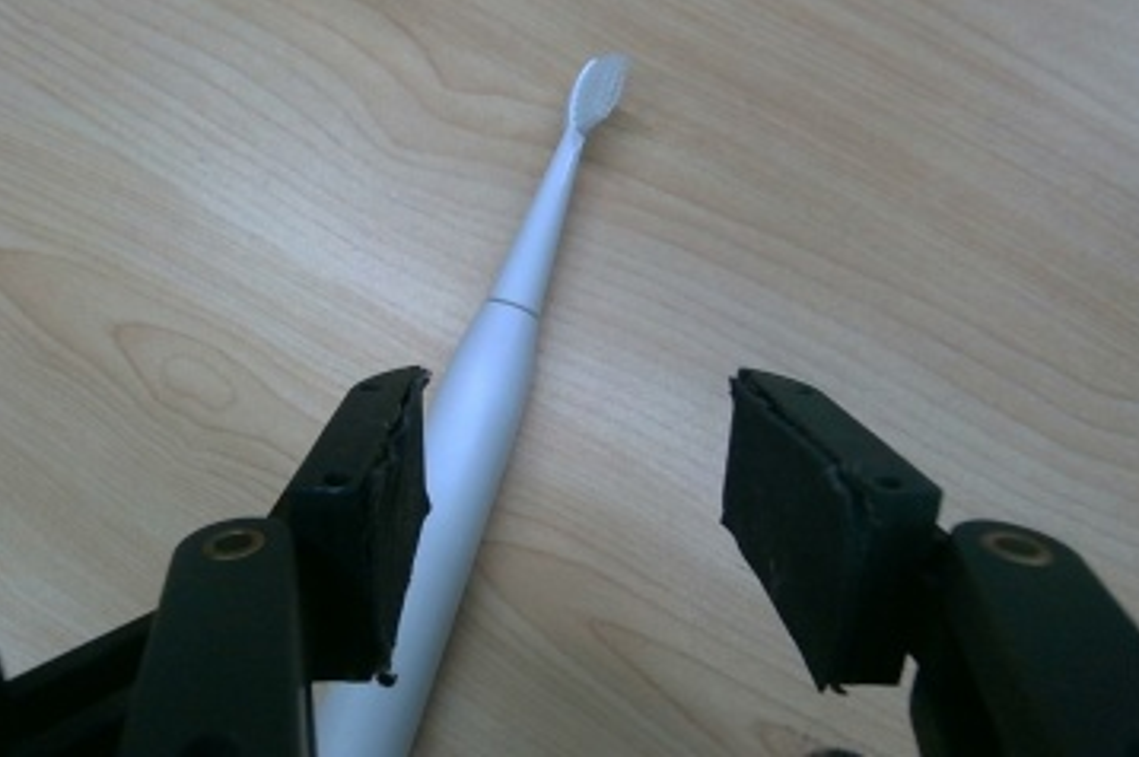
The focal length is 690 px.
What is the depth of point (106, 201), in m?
0.215
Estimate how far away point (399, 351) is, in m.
0.203
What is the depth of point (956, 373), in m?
0.200
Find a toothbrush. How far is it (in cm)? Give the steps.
Pixel: (367, 714)
Edge pixels: (436, 391), (520, 422)
Apparent size = √((520 - 436)² + (422 - 391)²) = 90 px
Real size ≈ 2.4 cm
Distance = focal length · real size / apparent size = 690 · 2.4 / 90 = 18.4 cm
